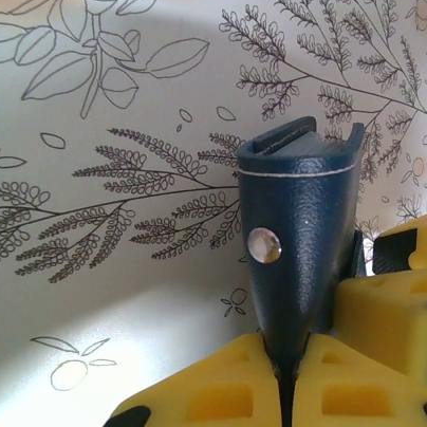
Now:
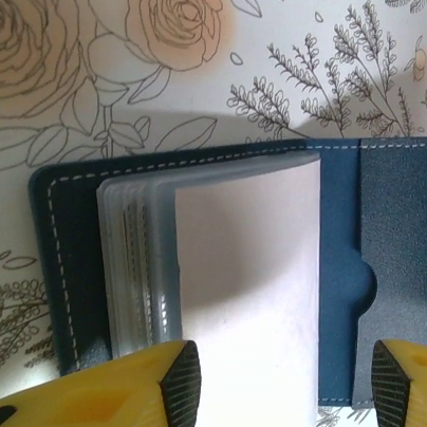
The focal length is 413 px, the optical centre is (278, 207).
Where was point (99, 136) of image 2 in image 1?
[88, 44]
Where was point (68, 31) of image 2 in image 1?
out of view
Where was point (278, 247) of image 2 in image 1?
hidden
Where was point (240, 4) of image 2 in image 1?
out of view
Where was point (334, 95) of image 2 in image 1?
[332, 34]
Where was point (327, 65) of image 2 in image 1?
[322, 2]
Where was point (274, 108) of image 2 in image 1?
[268, 39]
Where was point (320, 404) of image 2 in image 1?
hidden
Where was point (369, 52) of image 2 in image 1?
out of view
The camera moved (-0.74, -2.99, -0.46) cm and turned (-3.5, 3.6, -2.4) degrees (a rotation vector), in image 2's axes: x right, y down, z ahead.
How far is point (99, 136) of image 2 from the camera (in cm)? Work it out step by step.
Match in image 1: (88, 44)
Lens distortion: small
Corrected for the turn = (88, 44) rotated by (3.5, -3.6, 2.4) degrees = (58, -1)
Disparity in y = -1 - 136 = -137 px
Pixels from centre = -1 - 207 = -208 px
Depth = (focal length × move down - pixels from centre × move ahead) / disparity = (413 × (-2.99) - (-208) × (-0.46)) / (-137) = (-1234.87 - 95.68) / (-137) = -1330.55 / (-137) = 9.7 cm
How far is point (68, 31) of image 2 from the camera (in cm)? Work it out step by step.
Match in image 1: out of view, so can't triangulate
Estimated depth ≈ 8.7 cm
